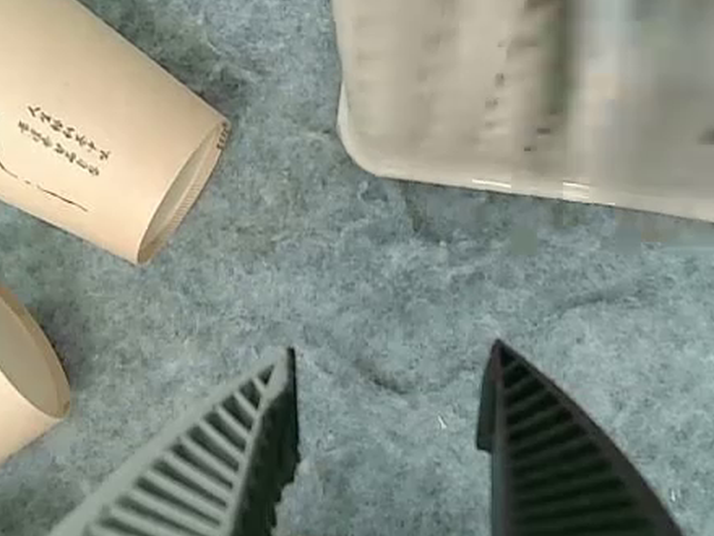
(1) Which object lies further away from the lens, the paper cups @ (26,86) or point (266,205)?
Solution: Point (266,205).
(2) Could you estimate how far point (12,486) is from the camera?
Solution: About 24.5 cm.
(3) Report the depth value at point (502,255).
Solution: About 24.2 cm.
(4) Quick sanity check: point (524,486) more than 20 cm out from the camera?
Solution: No.
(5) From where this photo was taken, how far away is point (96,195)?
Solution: About 19.7 cm.
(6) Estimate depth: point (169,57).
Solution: About 25.4 cm.
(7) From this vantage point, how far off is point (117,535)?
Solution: About 8.8 cm.
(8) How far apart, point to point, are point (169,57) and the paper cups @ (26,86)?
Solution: About 7.1 cm.
